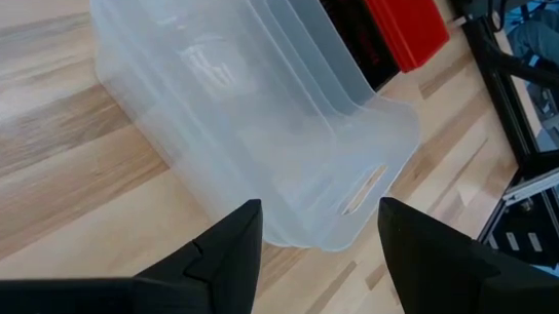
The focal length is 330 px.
1. Estimate, in the real 3D scene, the distance from point x=429, y=101 to point x=506, y=217. [mm] Format: JSON
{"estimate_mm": 390}
2. Point x=429, y=101 is how far from the camera? [mm] Format: JSON
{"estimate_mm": 495}
3. How far away does point x=488, y=167 sit from the point where this was shot? [mm] Format: JSON
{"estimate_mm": 566}
4. How far does the camera sit from point x=361, y=173? [mm] Format: JSON
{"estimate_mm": 385}
5. Which of point x=536, y=20 and point x=506, y=217 is the camera farther from? Format: JSON
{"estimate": "point x=536, y=20"}
6. Along the viewing direction, how far away is point x=52, y=306? [mm] Format: JSON
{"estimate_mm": 36}
7. What's the camera depth reading for point x=200, y=223? [mm] Format: JSON
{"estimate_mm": 274}
